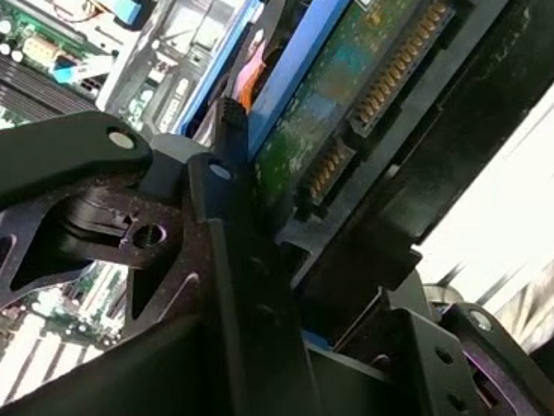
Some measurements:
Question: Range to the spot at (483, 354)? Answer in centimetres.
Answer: 11.5 centimetres

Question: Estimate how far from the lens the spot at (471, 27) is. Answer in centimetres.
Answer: 9.4 centimetres

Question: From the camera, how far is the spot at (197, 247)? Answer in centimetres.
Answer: 9.6 centimetres

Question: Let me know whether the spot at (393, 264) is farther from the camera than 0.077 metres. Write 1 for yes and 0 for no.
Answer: 1

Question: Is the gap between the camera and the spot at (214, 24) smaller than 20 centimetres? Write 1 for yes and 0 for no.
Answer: 0

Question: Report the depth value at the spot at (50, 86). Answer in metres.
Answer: 0.405 metres

